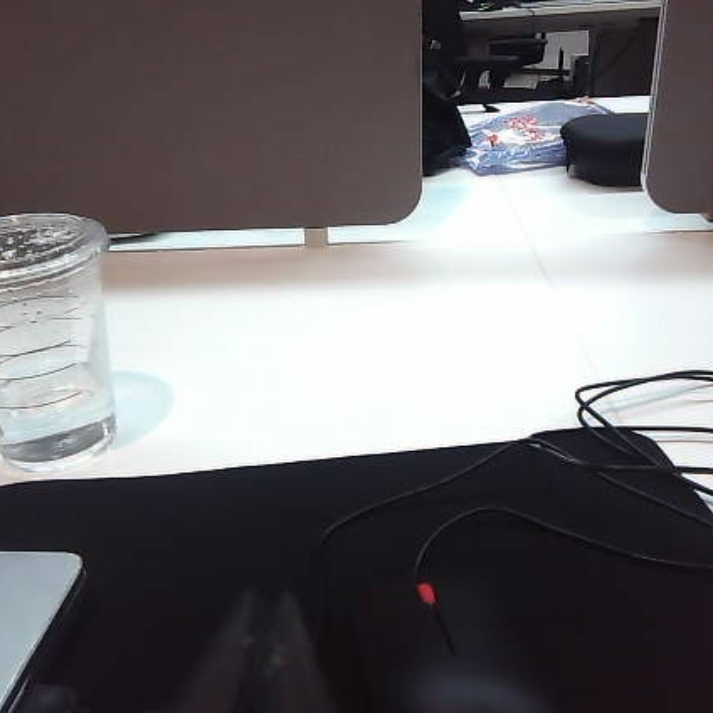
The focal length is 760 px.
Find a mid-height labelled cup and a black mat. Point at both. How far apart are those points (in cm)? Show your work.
Mid-height labelled cup: pixel (22, 342), depth ≈ 38.2 cm
Black mat: pixel (569, 604), depth ≈ 31.0 cm
Gap in the image plane ≈ 27.1 cm
Depth gap = 38.2 - 31.0 = 7.2 cm
Total distance = √(gap in the image plane² + depth gap²) = √(27.1² + 7.2²) = 28.0 cm
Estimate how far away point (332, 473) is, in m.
0.399
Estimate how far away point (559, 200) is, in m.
0.827
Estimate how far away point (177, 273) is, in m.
0.688
